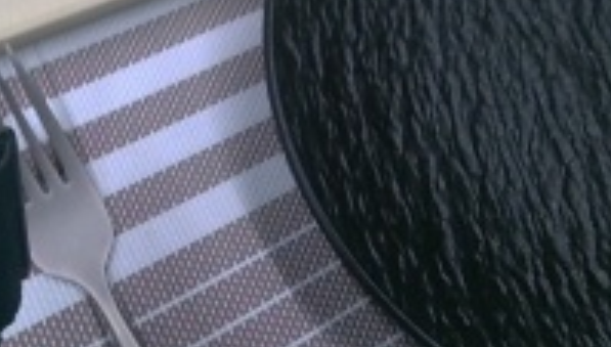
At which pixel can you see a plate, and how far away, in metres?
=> (560, 81), 0.220 meters
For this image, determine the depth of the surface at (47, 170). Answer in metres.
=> approx. 0.181 meters
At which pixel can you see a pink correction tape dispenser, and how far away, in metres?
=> not in this picture
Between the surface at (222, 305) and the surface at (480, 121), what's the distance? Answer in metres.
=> approx. 0.096 meters
